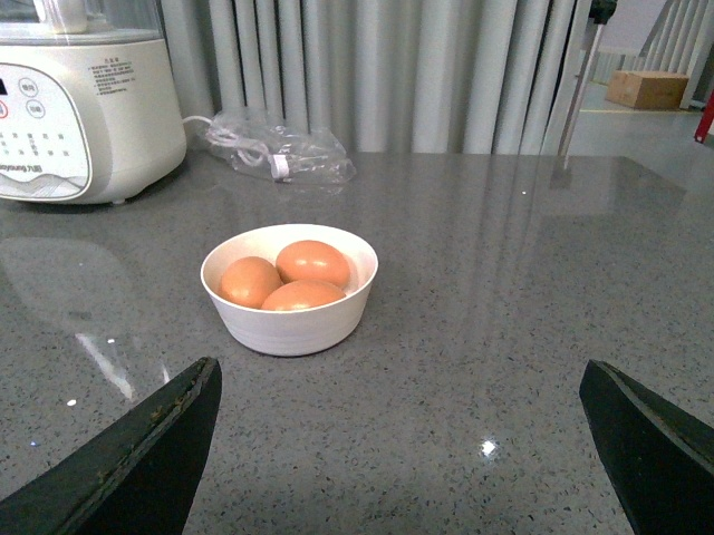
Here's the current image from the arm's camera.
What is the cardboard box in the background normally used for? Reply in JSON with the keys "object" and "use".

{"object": "cardboard box", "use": "storing or shipping things"}

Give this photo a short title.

Bowl on a speckled tabletop

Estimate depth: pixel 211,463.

It's 22.3 cm away.

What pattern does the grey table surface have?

It is covered in fine light and dark speckles.

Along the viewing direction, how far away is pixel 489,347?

Maybe 30.3 cm.

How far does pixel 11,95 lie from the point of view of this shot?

The camera is 41.5 cm from pixel 11,95.

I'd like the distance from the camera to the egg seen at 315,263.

I'd estimate 32.6 cm.

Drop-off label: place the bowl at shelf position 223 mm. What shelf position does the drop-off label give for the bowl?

The label gives a shelf position of 223 mm.

